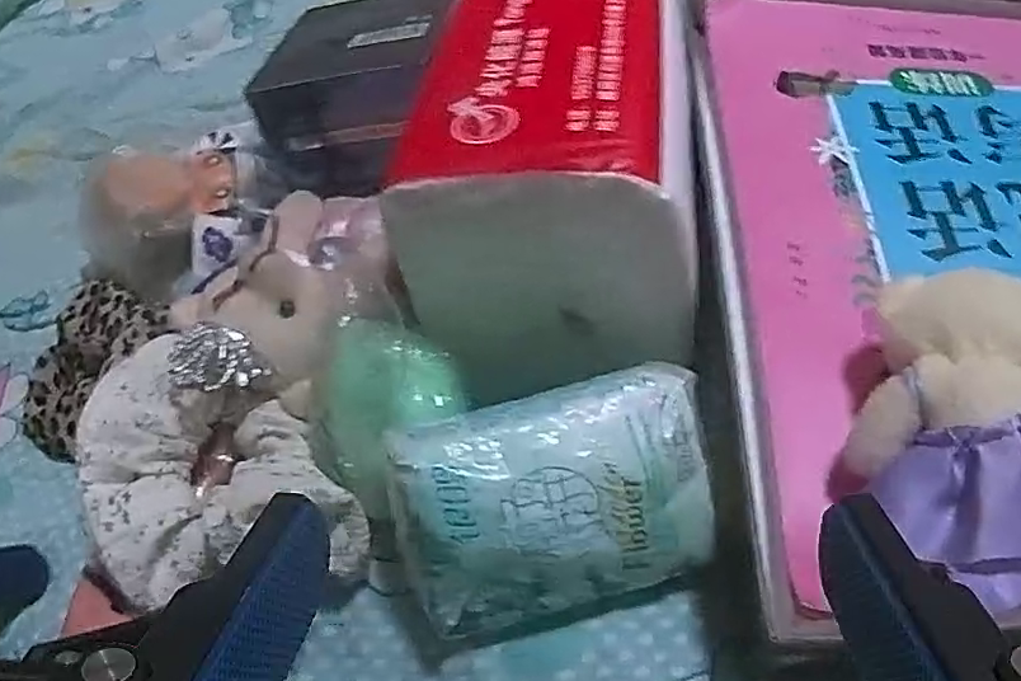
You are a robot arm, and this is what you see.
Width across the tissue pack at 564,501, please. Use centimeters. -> 7.6cm
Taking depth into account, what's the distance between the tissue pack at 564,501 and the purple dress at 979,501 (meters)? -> 0.100m
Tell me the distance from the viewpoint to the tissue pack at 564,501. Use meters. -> 0.176m
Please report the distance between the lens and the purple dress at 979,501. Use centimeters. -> 16.6cm
